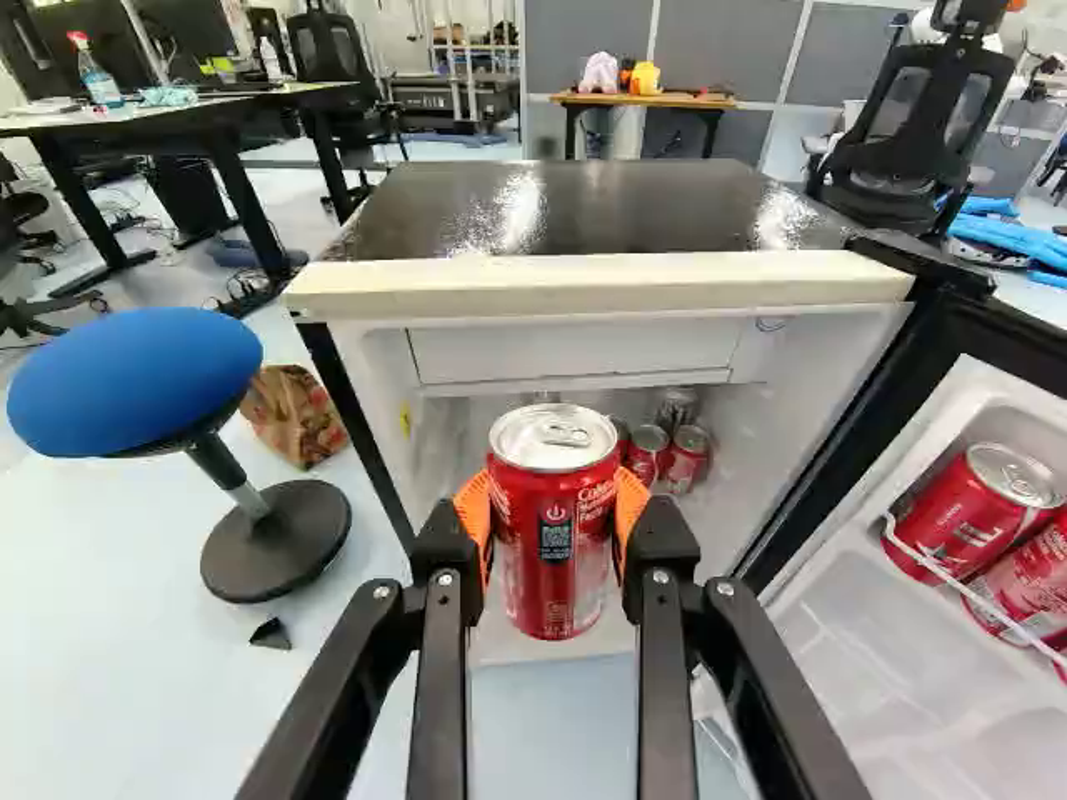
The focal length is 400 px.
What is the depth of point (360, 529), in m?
1.002
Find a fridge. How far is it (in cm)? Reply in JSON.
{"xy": [599, 289], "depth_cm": 26.1}
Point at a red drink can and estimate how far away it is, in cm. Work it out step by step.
Pixel: (554, 575)
Endpoints: (559, 404), (559, 639)
Apparent size = 639 - 404 = 235 px
True size ≈ 10.2 cm
Depth = focal length × true size / apparent size = 400 × 10.2 / 235 = 17.4 cm
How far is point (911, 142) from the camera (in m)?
1.296
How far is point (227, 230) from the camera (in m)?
2.635
